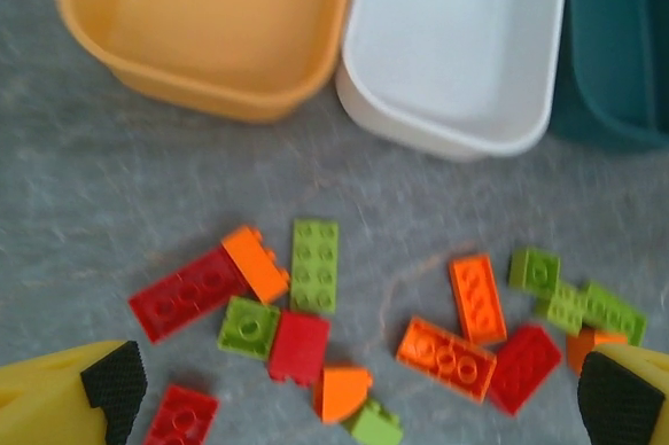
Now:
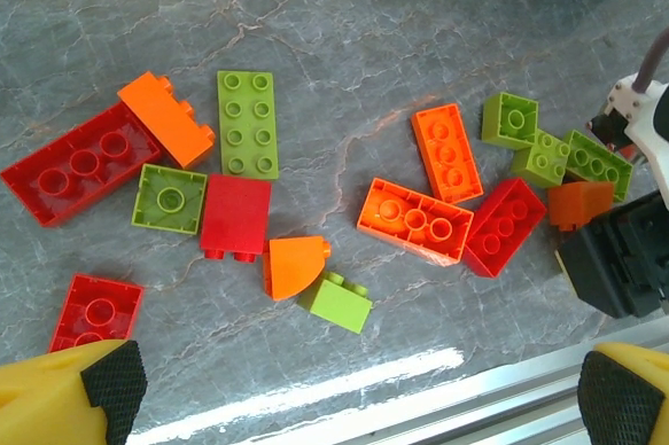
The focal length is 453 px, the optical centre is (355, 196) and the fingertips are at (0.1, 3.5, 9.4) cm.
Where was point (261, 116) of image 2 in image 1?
[326, 259]
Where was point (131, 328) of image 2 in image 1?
[205, 436]
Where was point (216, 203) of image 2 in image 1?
[285, 336]
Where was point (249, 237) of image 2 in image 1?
[308, 366]
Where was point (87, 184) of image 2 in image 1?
[188, 309]
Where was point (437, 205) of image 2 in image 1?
[465, 347]
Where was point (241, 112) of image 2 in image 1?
[310, 255]
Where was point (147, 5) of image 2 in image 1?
[247, 163]
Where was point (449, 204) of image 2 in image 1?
[475, 346]
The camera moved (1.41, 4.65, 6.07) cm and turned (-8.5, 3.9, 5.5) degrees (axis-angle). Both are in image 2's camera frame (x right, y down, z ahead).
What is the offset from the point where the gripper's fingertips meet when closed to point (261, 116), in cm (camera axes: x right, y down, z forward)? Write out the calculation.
In image 1: (326, 259)
Lens distortion: small
Without the rotation = (326, 259) rotated by (8.5, -3.9, -5.5) degrees = (298, 196)
Shift in y = 196 - 116 = 80 px
Pixels from centre = 196 - 196 = 0 px
Depth = (focal length * move down - pixels from centre * move ahead) / shift = (453 * 4.65 - 0 * 6.07) / 80 = (2106.45 - 0) / 80 = 2106.45 / 80 = 26.3 cm
Right of the camera = (x - centre x) * depth / focal length = (261 - 355) * 26.3 / 453 = -5.5 cm
Down from the camera = (y - centre y) * depth / focal length = (116 - 196) * 26.3 / 453 = -4.6 cm
From the fingertips = (right, down, depth) - fingertips = (-5.5, -4.6, 26.3) - (0.1, 3.5, 9.4) = (-5.6, -8.1, 16.9) cm
Is that point where the fingertips would close? no
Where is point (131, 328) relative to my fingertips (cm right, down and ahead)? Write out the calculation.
In image 1: (205, 436)
Lens distortion: small
Without the rotation = (205, 436) rotated by (8.5, -3.9, -5.5) degrees = (201, 374)
Shift in x = 201 - 131 = 70 px
Pixels from centre = 201 - 355 = -154 px
Depth = (focal length * move right - pixels from centre * move ahead) / shift = (453 * 1.41 - (-154) * 6.07) / 70 = (638.73 - (-934.78)) / 70 = 1573.51 / 70 = 22.5 cm
Right of the camera = (x - centre x) * depth / focal length = (131 - 355) * 22.5 / 453 = -11.1 cm
Down from the camera = (y - centre y) * depth / focal length = (328 - 196) * 22.5 / 453 = 6.6 cm
From the fingertips = (right, down, depth) - fingertips = (-11.1, 6.6, 22.5) - (0.1, 3.5, 9.4) = (-11.2, 3.1, 13.1) cm
Is that point where the fingertips would close? no
